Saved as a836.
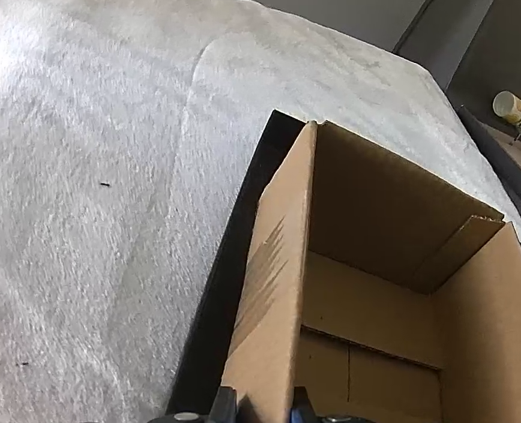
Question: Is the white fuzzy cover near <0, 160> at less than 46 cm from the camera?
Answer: yes

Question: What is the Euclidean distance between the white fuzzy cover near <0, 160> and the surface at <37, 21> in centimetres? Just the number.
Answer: 23.0

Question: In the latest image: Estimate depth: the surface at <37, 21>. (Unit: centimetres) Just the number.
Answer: 40.3

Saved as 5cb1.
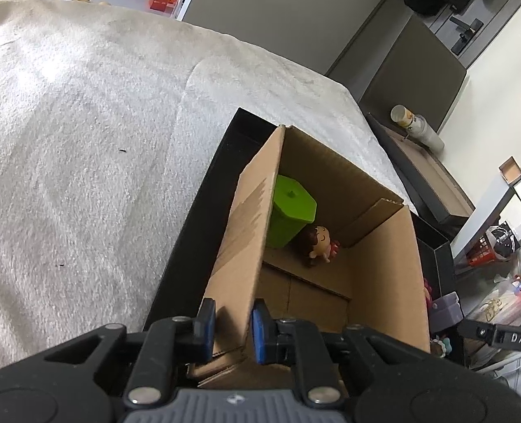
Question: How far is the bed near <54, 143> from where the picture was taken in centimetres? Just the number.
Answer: 23.2

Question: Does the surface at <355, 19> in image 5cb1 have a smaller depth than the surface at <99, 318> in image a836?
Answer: no

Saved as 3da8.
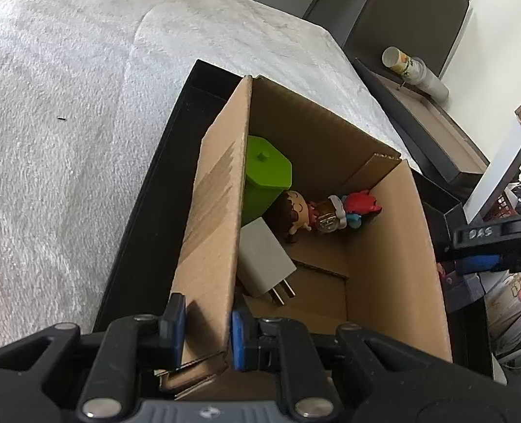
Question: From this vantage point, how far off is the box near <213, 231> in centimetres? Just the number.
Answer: 18.0

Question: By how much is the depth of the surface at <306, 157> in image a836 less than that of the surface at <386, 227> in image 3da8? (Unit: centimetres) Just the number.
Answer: 5.0

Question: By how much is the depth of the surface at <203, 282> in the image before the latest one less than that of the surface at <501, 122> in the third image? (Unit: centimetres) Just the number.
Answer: 57.2

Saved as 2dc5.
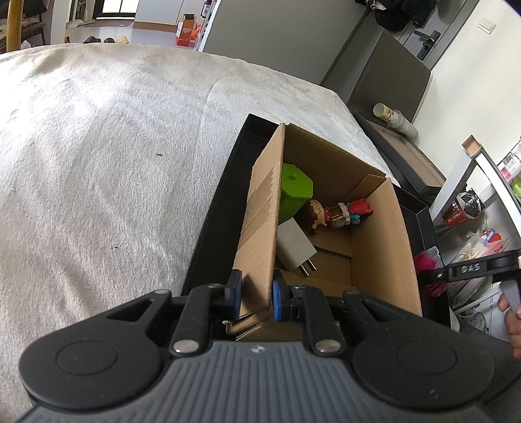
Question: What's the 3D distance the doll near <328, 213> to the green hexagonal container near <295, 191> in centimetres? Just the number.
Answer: 6.8

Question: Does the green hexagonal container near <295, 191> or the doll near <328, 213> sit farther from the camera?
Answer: doll

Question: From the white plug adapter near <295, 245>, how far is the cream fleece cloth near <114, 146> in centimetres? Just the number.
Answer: 23.8

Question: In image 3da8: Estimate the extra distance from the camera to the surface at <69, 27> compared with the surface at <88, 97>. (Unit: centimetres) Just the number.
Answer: 4.9

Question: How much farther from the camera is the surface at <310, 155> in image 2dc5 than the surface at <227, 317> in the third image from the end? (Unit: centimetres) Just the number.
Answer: 10.2

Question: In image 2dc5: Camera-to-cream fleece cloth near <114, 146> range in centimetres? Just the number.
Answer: 24.9

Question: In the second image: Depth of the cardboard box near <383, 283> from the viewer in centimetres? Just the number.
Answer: 26.1

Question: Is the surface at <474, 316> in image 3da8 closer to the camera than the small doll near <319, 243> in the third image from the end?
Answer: no

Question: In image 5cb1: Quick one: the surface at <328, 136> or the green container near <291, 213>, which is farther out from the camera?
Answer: surface at <328, 136>

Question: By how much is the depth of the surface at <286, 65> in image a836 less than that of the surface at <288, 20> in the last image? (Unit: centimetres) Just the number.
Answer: 47.9

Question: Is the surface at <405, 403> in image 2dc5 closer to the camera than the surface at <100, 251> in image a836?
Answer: yes

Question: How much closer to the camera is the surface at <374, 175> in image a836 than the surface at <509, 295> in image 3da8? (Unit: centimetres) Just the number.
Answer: 37.9

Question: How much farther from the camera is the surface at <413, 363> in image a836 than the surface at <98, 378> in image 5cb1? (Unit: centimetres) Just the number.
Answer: 19.4

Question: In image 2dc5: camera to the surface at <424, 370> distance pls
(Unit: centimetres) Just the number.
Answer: 4.3

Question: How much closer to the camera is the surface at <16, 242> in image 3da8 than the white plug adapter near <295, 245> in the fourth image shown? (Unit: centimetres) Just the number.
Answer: 5.1

